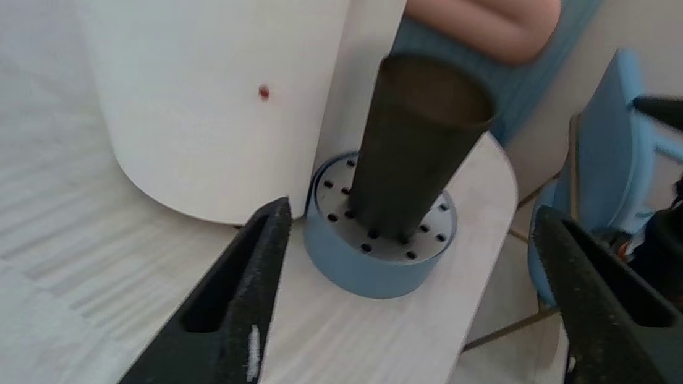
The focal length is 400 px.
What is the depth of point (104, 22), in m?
0.222
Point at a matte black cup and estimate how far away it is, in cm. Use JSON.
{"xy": [421, 152], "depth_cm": 23.9}
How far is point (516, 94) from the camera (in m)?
1.137
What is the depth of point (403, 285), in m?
0.320
